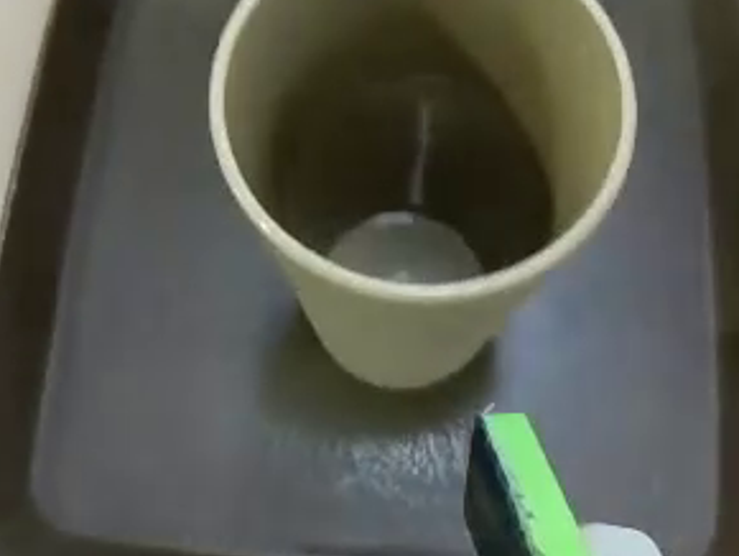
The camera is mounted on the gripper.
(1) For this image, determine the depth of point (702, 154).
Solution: about 35.6 cm
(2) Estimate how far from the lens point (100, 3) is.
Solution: about 37.2 cm
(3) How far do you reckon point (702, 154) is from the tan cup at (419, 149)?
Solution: about 13.3 cm
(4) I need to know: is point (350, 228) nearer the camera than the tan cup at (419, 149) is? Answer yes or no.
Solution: no
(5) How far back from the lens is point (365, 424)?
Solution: about 32.5 cm
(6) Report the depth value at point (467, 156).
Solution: about 29.3 cm
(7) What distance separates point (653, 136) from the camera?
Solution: about 35.9 cm
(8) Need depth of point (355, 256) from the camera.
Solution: about 34.1 cm
